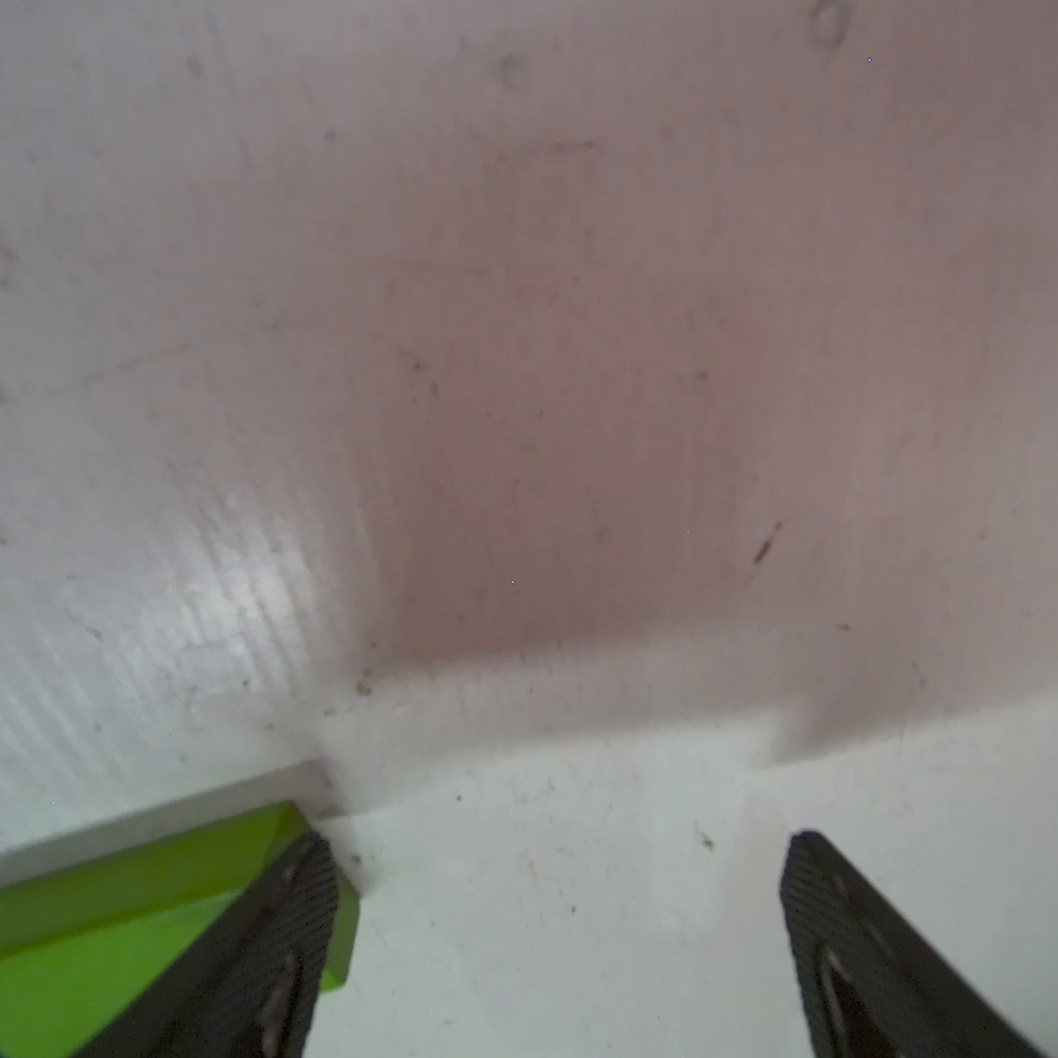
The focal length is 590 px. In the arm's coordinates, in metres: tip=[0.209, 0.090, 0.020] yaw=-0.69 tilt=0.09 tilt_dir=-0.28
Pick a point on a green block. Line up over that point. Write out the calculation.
Green block: pixel (57, 949)
Going straight down, the gripper lands at: (568, 792)
Offset right in the picture ~ -0.083 m
Offset up in the picture ~ -0.011 m
Picture right, in the arm's axes = (cos(yaw), sin(yaw)) = (cos(-0.69), sin(-0.69)) = (0.771, -0.637)
Picture up, in the arm's axes = (-sin(yaw), cos(yaw)) = (0.637, 0.771)
Move = offset right * picture right + offset up * picture up = -0.083 * (0.771, -0.637) + (-0.011) * (0.637, 0.771) = (-0.071, 0.044) m
New position = tip + move = (0.209, 0.090) + (-0.071, 0.044) = (0.138, 0.134) m
Length of the move = sqrt((-0.071)**2 + 0.044**2) = 0.084 m
Lined up before the move (within 0.02 m)? 0.084 >= 0.02, so no
